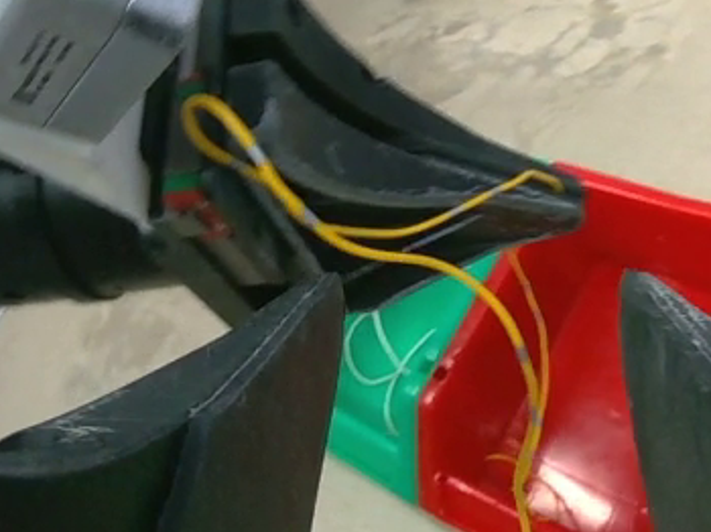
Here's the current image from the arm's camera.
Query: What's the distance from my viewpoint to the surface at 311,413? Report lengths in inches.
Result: 5.0in.
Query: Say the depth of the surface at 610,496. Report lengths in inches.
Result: 15.1in.
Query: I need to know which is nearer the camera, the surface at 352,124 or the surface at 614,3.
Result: The surface at 352,124.
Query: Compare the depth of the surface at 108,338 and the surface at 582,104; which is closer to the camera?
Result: The surface at 582,104.
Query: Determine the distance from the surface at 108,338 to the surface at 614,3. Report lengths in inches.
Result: 17.3in.
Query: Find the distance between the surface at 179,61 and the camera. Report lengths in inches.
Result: 6.7in.
